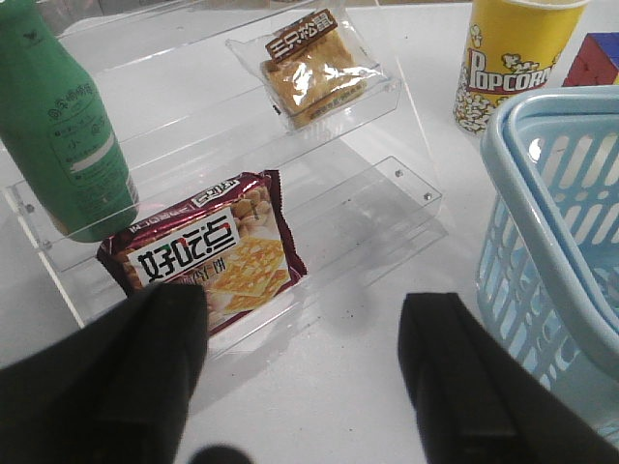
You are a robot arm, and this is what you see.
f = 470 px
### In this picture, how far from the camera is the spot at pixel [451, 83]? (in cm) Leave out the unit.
68.4

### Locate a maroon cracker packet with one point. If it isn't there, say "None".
[208, 255]

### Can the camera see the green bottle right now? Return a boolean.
true

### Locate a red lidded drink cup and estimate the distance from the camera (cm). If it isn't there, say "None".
None

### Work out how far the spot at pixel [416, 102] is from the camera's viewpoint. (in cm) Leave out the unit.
65.4

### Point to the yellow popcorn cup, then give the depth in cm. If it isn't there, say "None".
[508, 58], 51.2 cm

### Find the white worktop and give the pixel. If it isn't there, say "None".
[329, 388]

